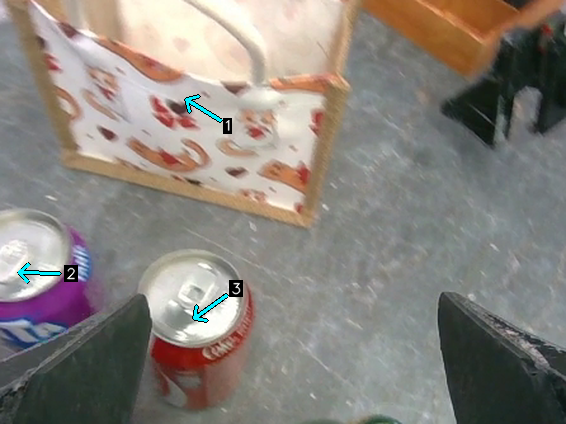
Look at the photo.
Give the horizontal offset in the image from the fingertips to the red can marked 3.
Left: 5 centimetres.

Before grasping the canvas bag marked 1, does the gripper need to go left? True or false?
True.

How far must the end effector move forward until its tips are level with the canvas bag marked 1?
19 centimetres.

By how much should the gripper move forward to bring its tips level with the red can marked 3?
5 centimetres.

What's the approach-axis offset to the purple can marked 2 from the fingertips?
7 centimetres.

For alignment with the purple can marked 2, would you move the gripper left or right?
Left.

